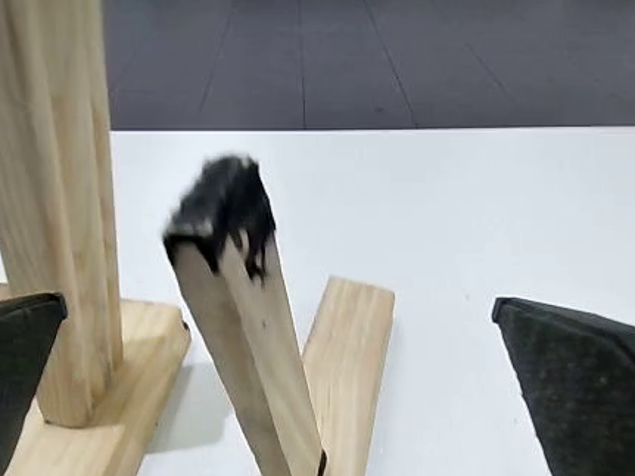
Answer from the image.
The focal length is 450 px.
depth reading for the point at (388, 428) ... 19.2 centimetres
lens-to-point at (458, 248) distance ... 29.1 centimetres
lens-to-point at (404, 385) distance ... 20.9 centimetres
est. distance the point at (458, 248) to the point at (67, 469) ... 24.1 centimetres
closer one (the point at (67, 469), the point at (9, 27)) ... The point at (9, 27)
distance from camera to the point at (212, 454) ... 17.6 centimetres
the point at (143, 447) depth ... 17.2 centimetres
